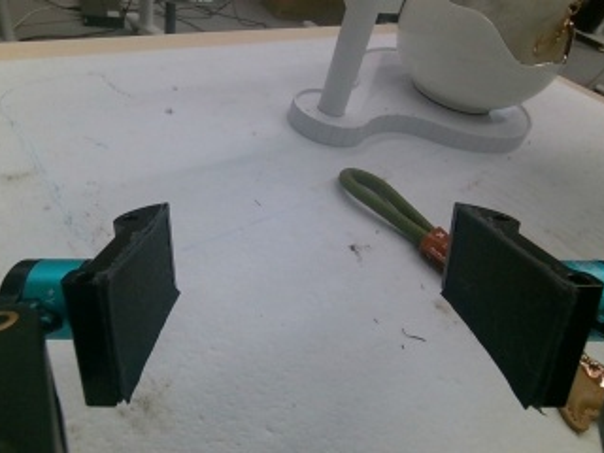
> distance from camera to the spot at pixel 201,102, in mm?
about 289 mm
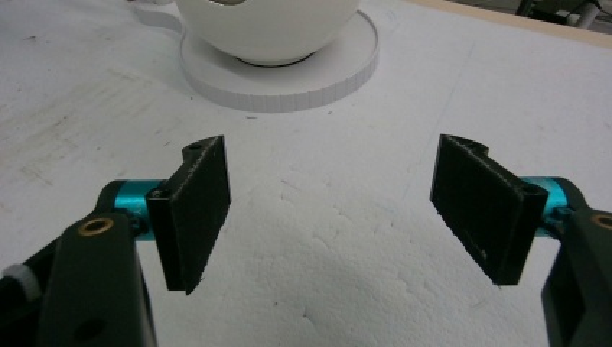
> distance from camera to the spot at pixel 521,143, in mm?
about 197 mm
